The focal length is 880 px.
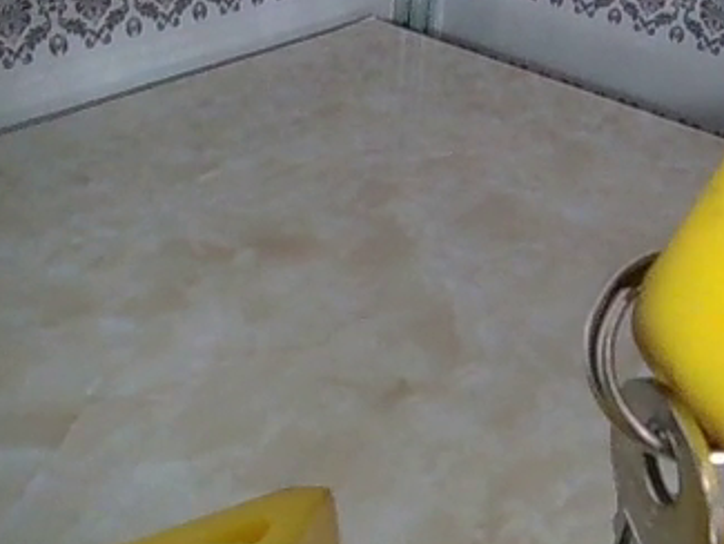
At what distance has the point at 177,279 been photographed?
46.6cm

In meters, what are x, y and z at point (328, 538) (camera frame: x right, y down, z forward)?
(-0.003, 0.028, 0.094)

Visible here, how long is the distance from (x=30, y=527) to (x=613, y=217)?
359mm

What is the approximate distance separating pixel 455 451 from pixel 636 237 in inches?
8.45

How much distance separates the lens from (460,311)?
450 mm

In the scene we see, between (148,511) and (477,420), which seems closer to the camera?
(148,511)

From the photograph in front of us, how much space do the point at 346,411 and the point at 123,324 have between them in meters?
0.12

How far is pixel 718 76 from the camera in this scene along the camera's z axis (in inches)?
27.45

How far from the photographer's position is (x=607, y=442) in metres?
0.37

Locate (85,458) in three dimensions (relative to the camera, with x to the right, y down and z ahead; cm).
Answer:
(-10.6, 7.2, 36.4)

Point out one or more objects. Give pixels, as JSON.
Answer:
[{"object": "ring", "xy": [604, 348]}]

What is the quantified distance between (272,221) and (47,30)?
0.736 ft

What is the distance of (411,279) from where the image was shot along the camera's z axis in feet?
1.55

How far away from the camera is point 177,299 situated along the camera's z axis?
0.45 metres

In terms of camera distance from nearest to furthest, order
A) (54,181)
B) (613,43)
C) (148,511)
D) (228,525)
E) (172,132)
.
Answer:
(228,525) → (148,511) → (54,181) → (172,132) → (613,43)

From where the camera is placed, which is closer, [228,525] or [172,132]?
[228,525]

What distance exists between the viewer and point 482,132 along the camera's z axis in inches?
24.77

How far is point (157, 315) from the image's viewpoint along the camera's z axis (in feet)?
1.45
